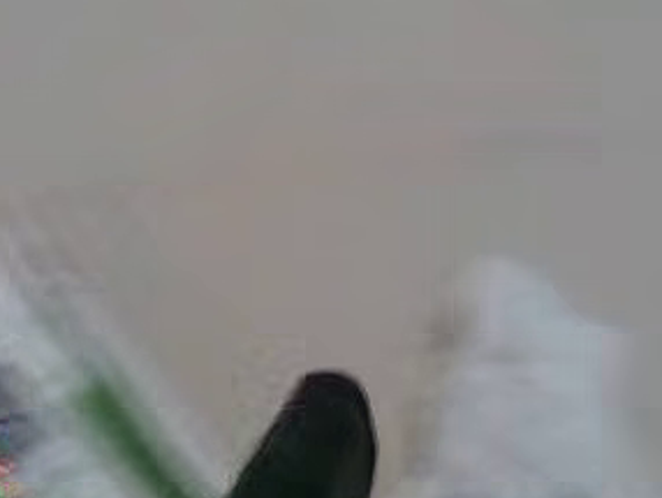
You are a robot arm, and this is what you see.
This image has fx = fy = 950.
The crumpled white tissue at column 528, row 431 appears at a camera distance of 17.7 cm.
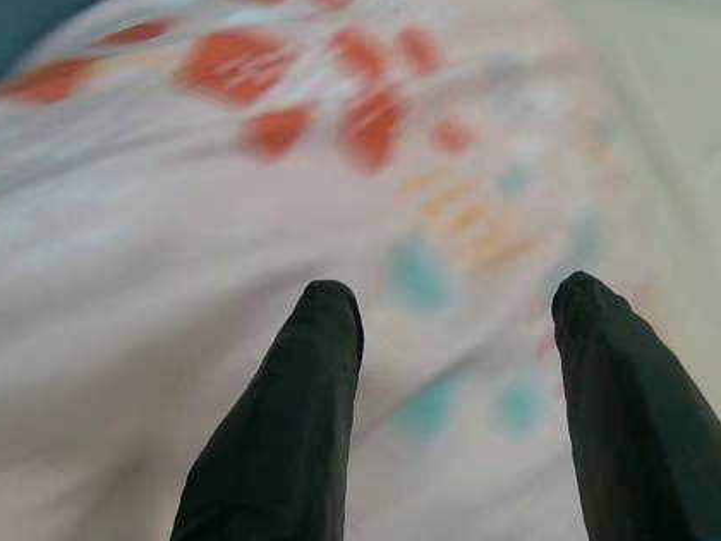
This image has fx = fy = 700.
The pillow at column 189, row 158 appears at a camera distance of 20.2 cm.
